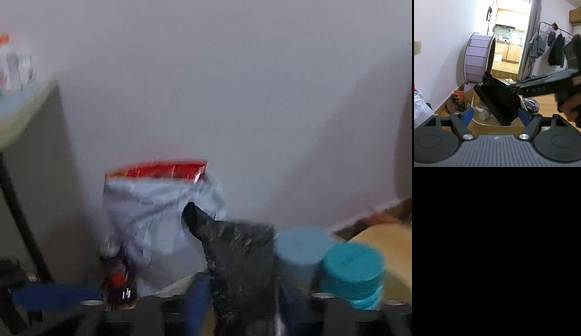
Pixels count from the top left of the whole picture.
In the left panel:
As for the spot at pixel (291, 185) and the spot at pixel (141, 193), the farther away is the spot at pixel (291, 185).
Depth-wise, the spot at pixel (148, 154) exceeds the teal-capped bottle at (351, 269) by 534 mm.
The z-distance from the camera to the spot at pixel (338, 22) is 772 mm.
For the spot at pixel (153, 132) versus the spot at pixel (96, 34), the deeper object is the spot at pixel (153, 132).
